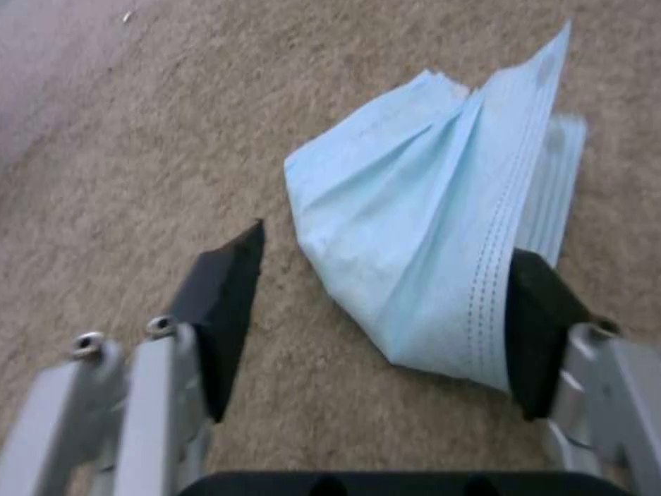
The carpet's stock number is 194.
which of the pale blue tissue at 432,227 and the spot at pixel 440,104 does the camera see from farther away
the spot at pixel 440,104
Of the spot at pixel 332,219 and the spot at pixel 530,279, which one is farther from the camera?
the spot at pixel 332,219
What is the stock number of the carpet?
194
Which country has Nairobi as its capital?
Kenya
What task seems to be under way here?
Picking up a face mask
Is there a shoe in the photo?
No, there is no shoe in the photo.
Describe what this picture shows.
A crumpled light blue disposable face mask sits on a brown carpet between the two black-tipped jaws of a gripper.
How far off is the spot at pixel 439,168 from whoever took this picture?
about 129 mm
